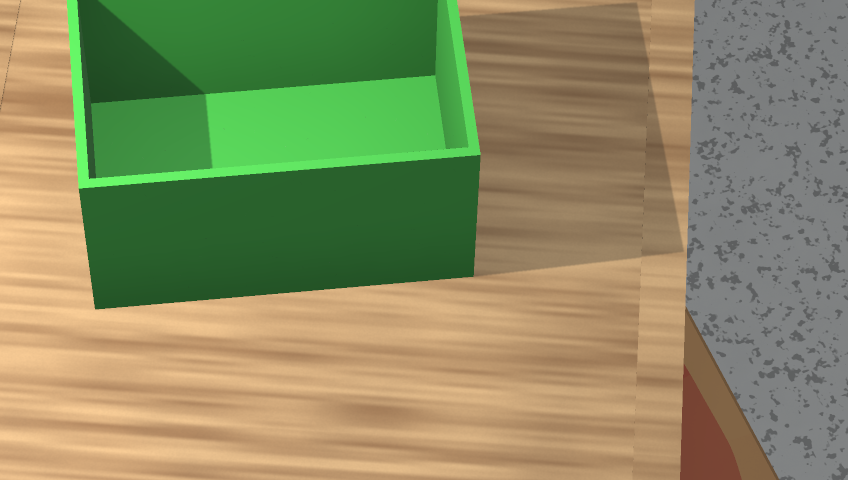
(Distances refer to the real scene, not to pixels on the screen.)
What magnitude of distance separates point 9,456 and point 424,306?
0.491 ft

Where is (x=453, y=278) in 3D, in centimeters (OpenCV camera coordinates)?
(1.0, 1.3, 104.8)

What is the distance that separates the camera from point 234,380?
3.359 ft

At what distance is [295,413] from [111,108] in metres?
0.140

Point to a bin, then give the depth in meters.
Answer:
(270,111), 1.082 meters

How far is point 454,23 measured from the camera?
101.7cm

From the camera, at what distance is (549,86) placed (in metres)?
1.094

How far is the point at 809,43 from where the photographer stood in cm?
233.9

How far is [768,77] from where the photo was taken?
2.320 meters

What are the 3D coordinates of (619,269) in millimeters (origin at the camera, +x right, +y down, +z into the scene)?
(67, 10, 1051)

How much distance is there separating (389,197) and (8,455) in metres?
0.152

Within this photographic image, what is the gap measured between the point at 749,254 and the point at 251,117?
3.903 ft

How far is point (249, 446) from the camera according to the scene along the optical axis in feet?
3.313

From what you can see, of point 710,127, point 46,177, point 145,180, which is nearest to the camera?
point 145,180

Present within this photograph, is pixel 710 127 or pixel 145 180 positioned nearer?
pixel 145 180

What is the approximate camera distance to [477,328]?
103.7 centimetres

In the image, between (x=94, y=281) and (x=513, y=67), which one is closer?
(x=94, y=281)

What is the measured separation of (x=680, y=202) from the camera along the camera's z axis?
1.066 meters
